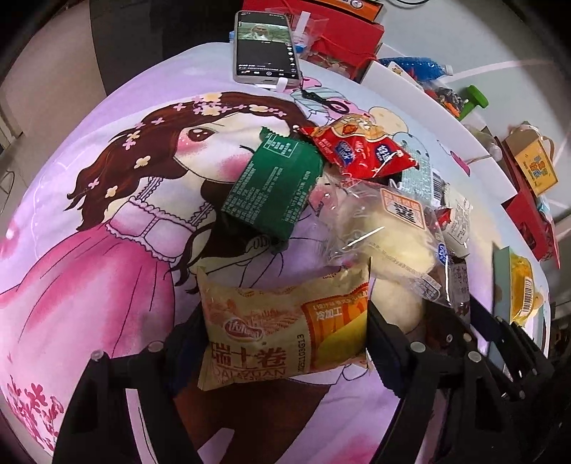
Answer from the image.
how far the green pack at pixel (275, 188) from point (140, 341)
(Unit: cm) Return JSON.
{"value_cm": 12.1}
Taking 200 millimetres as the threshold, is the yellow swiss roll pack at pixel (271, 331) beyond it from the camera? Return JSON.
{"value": false}
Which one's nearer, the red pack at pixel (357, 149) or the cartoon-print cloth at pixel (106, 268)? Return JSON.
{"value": "cartoon-print cloth"}
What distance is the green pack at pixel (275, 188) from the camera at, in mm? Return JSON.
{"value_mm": 122}
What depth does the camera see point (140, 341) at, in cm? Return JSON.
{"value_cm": 9.9}
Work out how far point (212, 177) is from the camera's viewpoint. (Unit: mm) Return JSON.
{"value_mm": 142}
